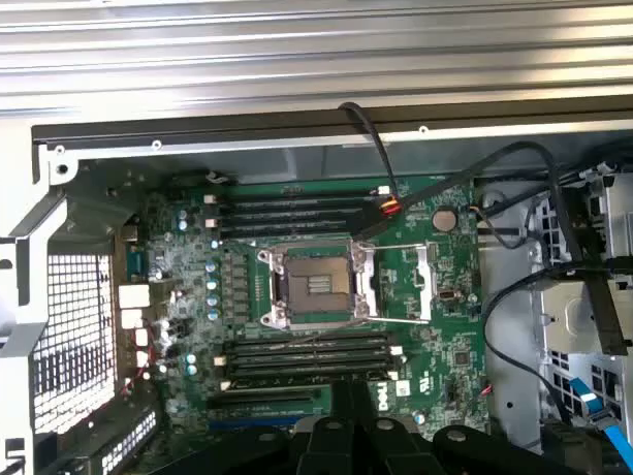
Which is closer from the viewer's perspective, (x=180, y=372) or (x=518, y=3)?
(x=180, y=372)

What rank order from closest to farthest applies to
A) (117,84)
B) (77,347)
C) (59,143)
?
(59,143) < (77,347) < (117,84)

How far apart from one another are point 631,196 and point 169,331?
0.37 m

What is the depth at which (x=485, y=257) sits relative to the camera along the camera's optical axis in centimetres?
37.6

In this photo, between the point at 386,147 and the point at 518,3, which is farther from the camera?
the point at 518,3

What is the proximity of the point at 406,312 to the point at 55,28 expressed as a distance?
423mm

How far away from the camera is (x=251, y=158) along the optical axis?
28.1 cm

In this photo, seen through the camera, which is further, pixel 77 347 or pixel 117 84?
pixel 117 84

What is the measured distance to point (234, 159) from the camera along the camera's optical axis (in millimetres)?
282

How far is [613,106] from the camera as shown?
0.705ft

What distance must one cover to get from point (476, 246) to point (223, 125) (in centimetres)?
25.2

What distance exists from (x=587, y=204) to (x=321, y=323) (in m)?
0.23

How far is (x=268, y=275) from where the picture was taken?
1.171ft

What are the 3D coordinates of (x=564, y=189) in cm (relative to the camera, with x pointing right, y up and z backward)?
(19.6, 3.8, -31.7)

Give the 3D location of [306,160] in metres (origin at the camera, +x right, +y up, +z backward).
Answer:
(-0.007, 0.055, -0.291)

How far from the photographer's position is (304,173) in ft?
1.09

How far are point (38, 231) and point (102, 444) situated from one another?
143 millimetres

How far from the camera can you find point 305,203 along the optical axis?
0.36 m

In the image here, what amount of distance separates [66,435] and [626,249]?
0.38 m

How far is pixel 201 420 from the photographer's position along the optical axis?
1.151 ft

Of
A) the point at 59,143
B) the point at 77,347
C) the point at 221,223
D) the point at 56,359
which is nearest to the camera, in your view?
the point at 59,143

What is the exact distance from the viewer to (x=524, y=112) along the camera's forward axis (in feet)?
0.70

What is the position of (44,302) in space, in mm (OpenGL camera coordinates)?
(-148, -35, -220)
